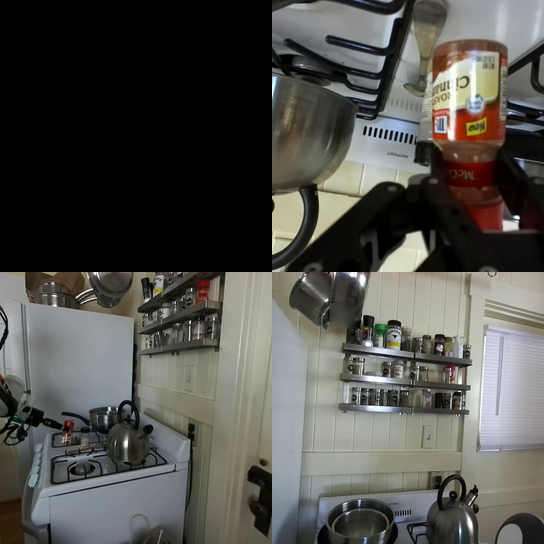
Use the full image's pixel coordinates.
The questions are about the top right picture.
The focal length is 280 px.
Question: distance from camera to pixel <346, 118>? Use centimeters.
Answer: about 36.1 cm

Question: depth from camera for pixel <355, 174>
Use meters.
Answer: about 0.659 m

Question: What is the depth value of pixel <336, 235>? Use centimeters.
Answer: about 9.2 cm

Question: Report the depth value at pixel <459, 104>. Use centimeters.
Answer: about 14.7 cm

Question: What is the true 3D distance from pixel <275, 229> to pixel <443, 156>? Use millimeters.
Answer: about 590 mm

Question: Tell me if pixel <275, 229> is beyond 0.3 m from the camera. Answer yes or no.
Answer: yes

